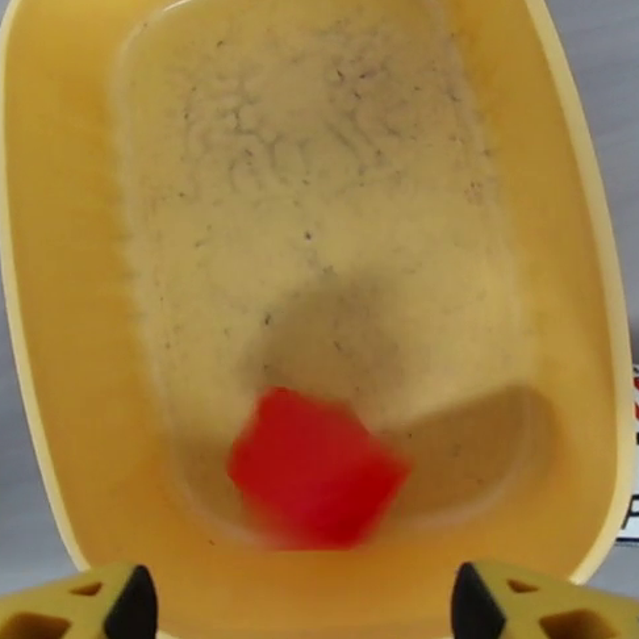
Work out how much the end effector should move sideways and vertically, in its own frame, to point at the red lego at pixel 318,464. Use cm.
0.1 to the left / 3.2 down
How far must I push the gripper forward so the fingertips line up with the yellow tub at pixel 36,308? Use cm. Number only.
7.4
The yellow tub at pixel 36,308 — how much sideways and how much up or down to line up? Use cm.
8.4 to the left / 2.0 up
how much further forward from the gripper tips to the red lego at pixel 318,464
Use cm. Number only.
7.1
